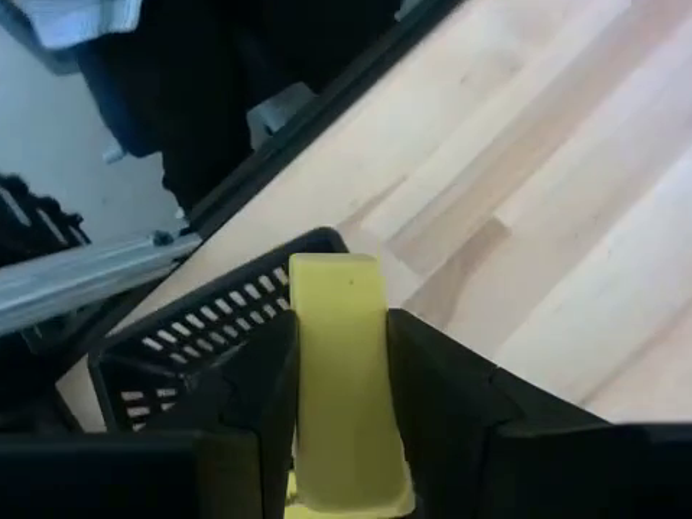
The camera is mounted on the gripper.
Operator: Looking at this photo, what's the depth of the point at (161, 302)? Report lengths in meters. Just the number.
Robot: 0.246
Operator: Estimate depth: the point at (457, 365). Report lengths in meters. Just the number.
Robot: 0.080
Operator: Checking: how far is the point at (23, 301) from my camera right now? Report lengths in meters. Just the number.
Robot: 0.185
